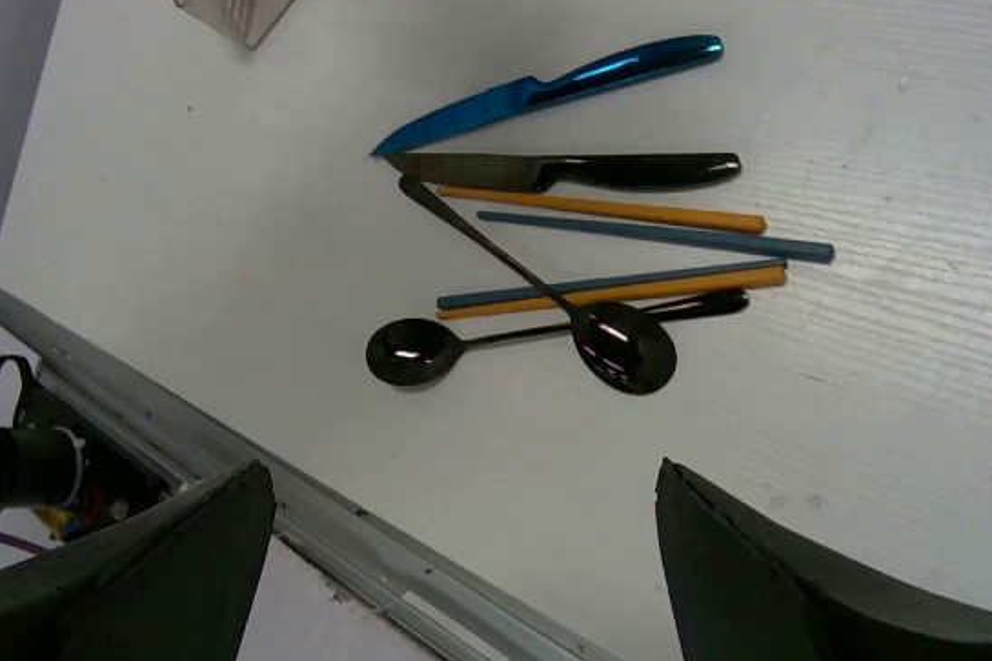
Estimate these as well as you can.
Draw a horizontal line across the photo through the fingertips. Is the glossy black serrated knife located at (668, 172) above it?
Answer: Yes.
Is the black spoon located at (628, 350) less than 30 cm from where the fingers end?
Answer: yes
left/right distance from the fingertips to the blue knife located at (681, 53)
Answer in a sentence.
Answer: The side offset from the fingertips to the blue knife located at (681, 53) works out to 9.6 cm right.
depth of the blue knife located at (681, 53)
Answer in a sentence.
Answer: From the look of it, the blue knife located at (681, 53) is 34.5 cm from the camera.
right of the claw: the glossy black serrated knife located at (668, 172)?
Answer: yes
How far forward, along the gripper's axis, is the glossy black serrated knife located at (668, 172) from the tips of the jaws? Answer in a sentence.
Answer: To be level with the glossy black serrated knife located at (668, 172), the gripper must still advance 22.1 cm.
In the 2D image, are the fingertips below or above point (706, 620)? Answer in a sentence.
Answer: In the 2D image, the fingertips are above point (706, 620).
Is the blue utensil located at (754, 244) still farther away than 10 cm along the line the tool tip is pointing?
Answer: yes
